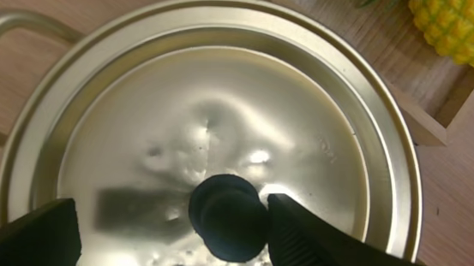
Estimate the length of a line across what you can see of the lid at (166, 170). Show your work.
Actual size ~ 16.4 cm
Opposite edges: (2, 170), (417, 170)
Size in the image = 417 - 2 = 415 px
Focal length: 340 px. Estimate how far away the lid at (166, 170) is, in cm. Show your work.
Distance = focal length * actual size / size in the image = 340 * 16.4 / 415 = 13.4 cm
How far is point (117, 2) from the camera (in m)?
0.20
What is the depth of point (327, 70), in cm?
14.0
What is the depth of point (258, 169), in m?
0.13
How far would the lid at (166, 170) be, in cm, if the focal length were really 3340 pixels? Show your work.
Distance = focal length * actual size / size in the image = 3340 * 16.4 / 415 = 132.0 cm
